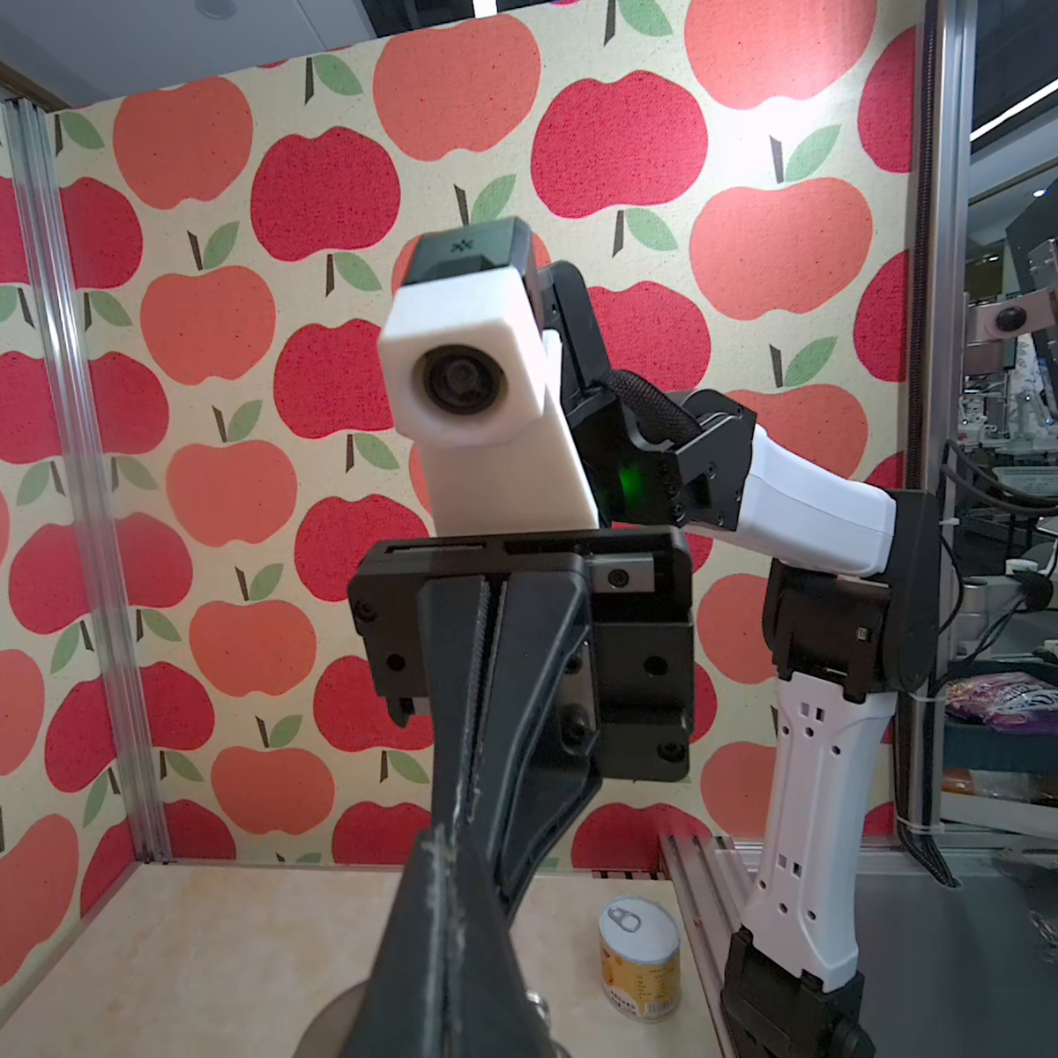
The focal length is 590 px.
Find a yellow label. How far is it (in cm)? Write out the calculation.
Position in the image: (642, 989)
Endpoints: (602, 976), (680, 989)
Span in pixels = sqrt((680 - 602)^2 + (989 - 976)^2) = 79 px
Actual span: about 7.0 cm
Depth = focal length * actual span / span in pixels = 590 * 7.0 / 79 = 52.3 cm
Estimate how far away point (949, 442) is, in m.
0.626
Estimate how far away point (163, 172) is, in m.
0.754
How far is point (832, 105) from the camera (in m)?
0.634
